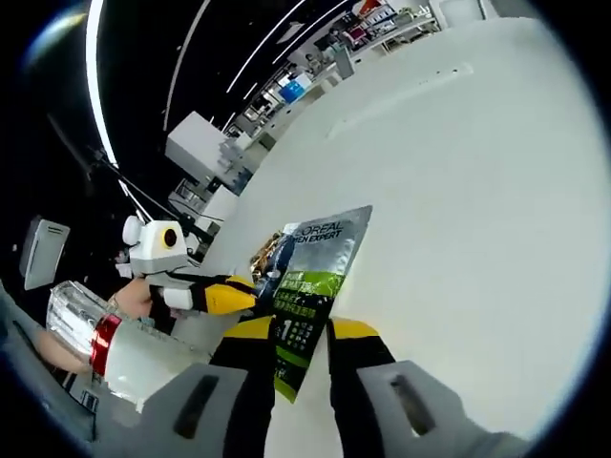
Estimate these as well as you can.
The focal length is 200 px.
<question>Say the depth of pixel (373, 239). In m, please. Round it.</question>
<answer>~0.14 metres</answer>
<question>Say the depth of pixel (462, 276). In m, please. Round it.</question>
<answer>~0.08 metres</answer>
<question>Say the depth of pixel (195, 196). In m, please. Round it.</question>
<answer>~4.64 metres</answer>
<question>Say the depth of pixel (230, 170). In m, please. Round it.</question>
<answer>~3.94 metres</answer>
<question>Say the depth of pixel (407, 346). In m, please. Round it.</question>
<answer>~0.08 metres</answer>
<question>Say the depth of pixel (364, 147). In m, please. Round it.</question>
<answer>~0.23 metres</answer>
